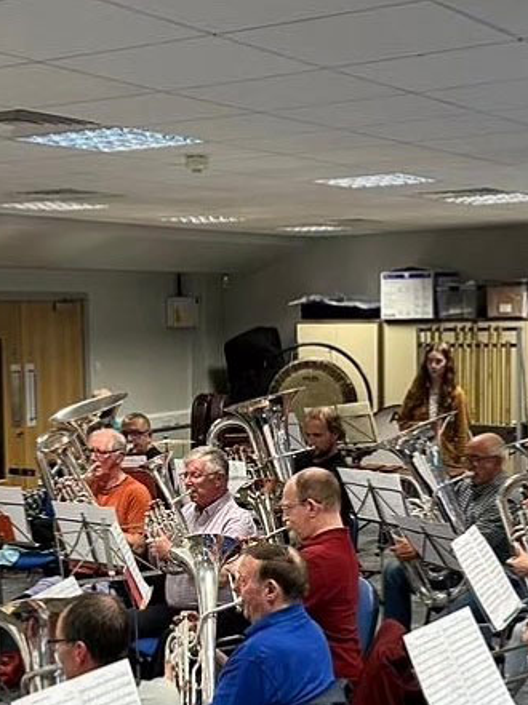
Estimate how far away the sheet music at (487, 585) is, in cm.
460.5
